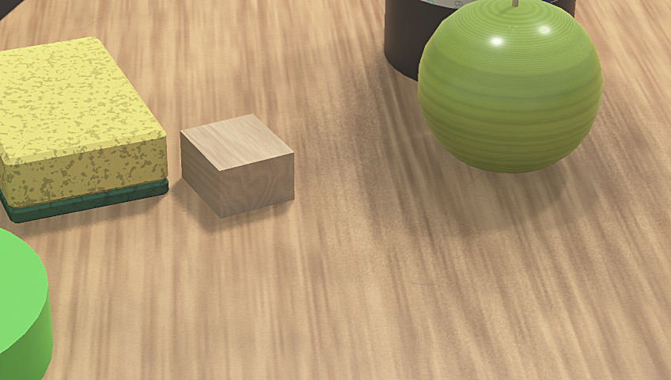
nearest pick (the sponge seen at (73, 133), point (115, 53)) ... The sponge seen at (73, 133).
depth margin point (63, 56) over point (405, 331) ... 12.5 cm.
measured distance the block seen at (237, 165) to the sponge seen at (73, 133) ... 6.6 cm.
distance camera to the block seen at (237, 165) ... 63.3 cm.
